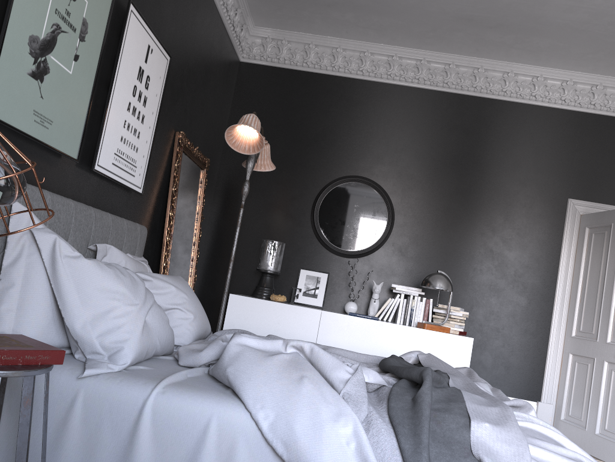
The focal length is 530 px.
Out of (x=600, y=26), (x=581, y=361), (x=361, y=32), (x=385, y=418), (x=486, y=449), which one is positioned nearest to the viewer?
(x=486, y=449)

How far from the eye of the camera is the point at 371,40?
5.93m

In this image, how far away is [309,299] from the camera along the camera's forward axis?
5767mm

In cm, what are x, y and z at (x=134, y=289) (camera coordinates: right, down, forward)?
(-80, 22, 245)

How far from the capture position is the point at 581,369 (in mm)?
5360

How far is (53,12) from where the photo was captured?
2.53m

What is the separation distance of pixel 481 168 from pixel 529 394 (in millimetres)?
2471

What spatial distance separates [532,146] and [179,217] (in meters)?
3.90

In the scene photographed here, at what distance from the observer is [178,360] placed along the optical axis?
2.69 m

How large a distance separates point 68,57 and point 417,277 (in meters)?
4.15

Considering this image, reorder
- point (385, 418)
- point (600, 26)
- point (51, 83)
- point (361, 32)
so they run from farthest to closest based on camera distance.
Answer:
1. point (361, 32)
2. point (600, 26)
3. point (51, 83)
4. point (385, 418)

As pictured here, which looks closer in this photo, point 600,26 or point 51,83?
point 51,83

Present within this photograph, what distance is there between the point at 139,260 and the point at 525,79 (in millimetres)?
4698

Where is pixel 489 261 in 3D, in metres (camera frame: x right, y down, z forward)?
(1.98, 0.22, 5.78)

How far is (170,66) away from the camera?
4.17 metres

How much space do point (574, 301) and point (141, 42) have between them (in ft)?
15.9

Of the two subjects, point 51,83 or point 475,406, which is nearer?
point 475,406

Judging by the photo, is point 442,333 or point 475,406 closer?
point 475,406

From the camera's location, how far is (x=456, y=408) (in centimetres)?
209

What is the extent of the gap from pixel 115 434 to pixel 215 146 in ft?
13.8

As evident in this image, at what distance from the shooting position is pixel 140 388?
2058 millimetres

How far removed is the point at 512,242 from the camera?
5.79 meters

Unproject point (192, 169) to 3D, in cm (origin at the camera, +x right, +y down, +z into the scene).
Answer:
(-108, -67, 502)
